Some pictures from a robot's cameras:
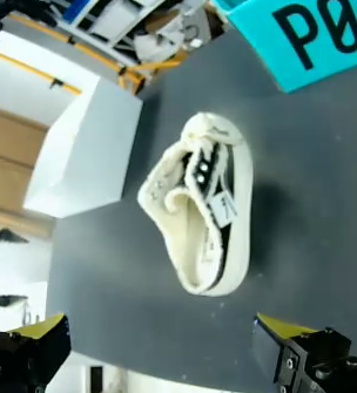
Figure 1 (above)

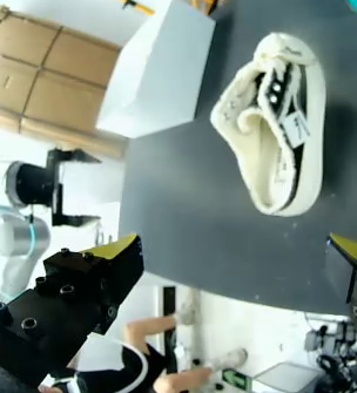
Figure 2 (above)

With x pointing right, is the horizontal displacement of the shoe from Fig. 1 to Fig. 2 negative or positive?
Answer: Positive.
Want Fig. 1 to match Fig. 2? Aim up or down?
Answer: Down.
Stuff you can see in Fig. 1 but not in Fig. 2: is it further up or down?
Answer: Up.
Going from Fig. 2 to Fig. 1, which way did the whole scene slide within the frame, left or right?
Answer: Left.
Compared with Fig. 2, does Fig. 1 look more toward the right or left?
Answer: Right.
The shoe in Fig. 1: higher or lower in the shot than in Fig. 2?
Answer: Lower.
